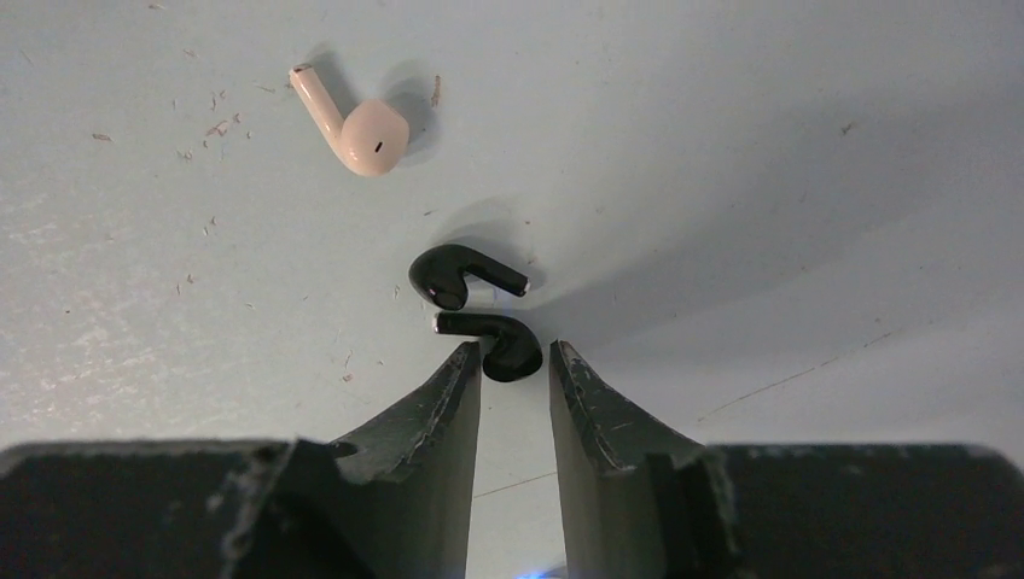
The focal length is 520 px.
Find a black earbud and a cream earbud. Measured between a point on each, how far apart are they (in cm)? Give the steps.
Black earbud: at (438, 270), depth ~ 13.2 cm
Cream earbud: at (367, 138), depth ~ 11.9 cm
Gap across the image ~ 3.3 cm
Depth gap = 13.2 - 11.9 = 1.3 cm
Total distance = sqrt(gap across the image**2 + depth gap**2) = sqrt(3.3**2 + 1.3**2) = 3.5 cm
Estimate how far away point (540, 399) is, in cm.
15.8
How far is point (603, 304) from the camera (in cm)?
14.9
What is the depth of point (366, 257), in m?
0.141
